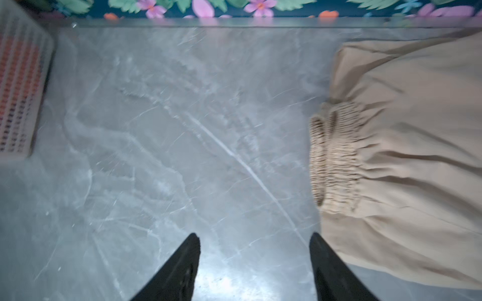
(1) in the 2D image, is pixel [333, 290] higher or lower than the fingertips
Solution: In the 2D image, pixel [333, 290] appears lower than the fingertips.
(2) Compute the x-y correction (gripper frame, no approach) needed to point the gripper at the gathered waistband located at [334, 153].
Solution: In the gripper's frame, pointing the fingers straight at the gathered waistband located at [334, 153] calls for a shift of 11.5 cm right and 2.7 cm down.
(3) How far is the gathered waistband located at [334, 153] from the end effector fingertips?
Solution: About 18.3 cm from the gathered waistband located at [334, 153].
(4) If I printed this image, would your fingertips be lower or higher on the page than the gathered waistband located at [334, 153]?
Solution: The fingertips are lower in the image.
